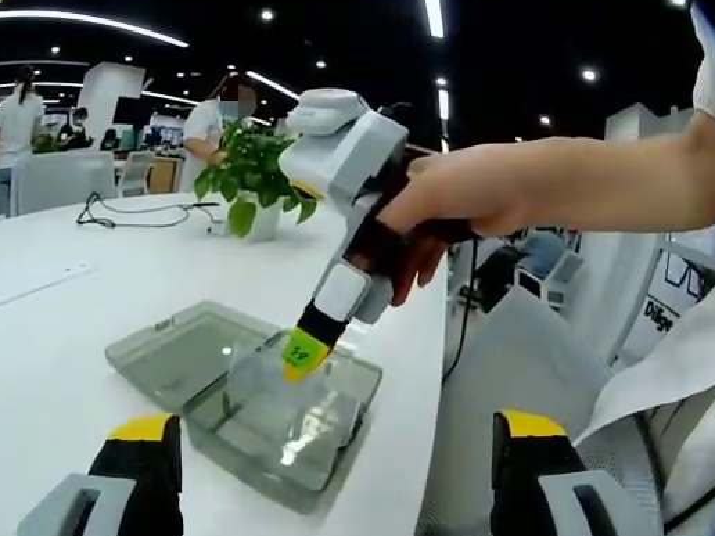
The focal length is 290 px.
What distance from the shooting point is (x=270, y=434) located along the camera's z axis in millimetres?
214

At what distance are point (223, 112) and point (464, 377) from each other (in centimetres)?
167.5

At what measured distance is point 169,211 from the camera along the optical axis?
78.8 cm

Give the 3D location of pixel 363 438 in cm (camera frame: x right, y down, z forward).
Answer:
(0.8, 15.9, 24.1)

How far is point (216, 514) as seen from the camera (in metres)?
0.13

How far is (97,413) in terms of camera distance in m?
0.15

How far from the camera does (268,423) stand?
0.22m

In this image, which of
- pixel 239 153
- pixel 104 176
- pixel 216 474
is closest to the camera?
pixel 216 474

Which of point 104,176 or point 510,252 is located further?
point 510,252

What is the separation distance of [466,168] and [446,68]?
13.884ft

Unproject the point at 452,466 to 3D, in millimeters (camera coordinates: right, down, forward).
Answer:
(100, 194, 231)

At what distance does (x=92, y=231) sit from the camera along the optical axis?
0.48 meters

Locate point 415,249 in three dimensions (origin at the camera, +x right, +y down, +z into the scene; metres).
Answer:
(0.040, -0.013, 0.202)

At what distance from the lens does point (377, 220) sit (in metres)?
0.15

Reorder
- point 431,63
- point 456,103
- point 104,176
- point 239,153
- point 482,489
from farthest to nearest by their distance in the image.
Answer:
point 456,103 > point 431,63 > point 104,176 > point 239,153 > point 482,489

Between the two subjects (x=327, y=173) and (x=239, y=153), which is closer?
(x=327, y=173)

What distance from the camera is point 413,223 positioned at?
0.16 meters

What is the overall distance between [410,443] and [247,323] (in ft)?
0.73

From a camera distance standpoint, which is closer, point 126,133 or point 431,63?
point 126,133

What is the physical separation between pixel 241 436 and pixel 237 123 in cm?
72.8

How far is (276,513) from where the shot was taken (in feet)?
0.48

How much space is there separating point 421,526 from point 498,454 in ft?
0.56

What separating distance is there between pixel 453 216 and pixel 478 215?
0.053 feet
